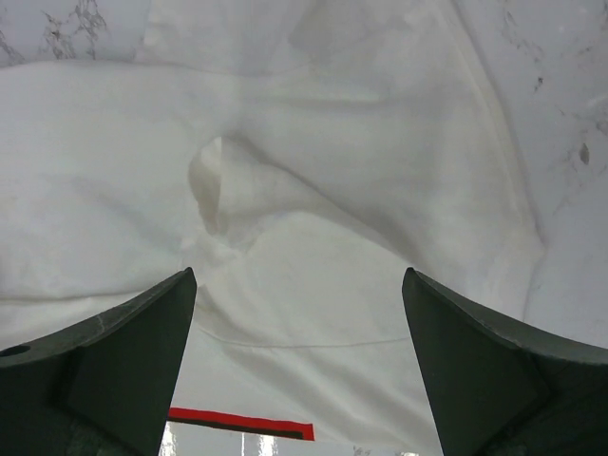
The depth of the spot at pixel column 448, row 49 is 249 mm.
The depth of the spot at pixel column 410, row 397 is 302 mm.
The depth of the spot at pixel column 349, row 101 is 272 mm.
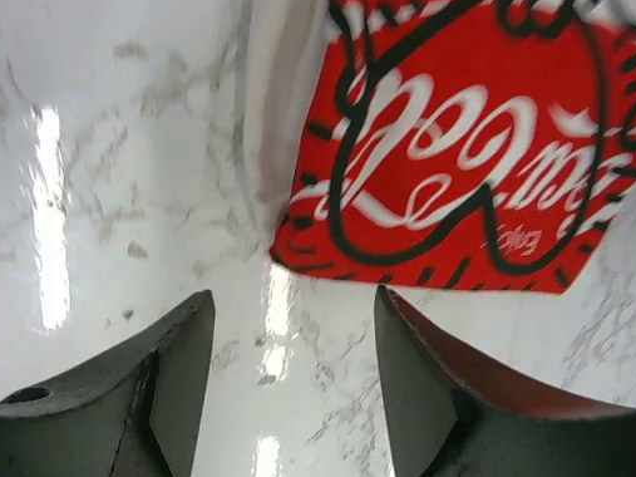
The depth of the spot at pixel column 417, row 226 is 236 mm.
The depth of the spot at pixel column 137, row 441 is 79 mm.
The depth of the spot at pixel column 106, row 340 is 242 mm.
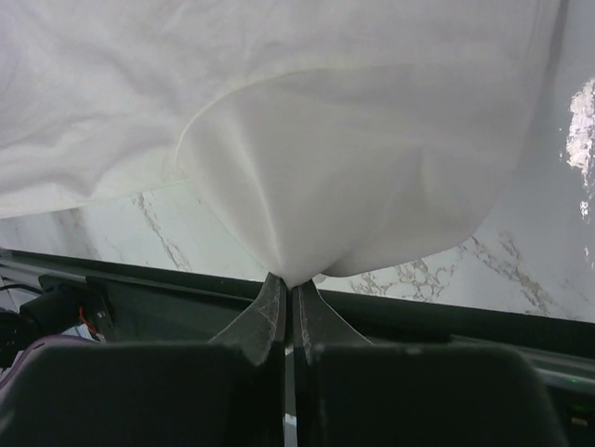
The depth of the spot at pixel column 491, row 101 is 182 mm.
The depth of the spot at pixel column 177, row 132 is 300 mm.
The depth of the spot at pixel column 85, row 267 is 515 mm.
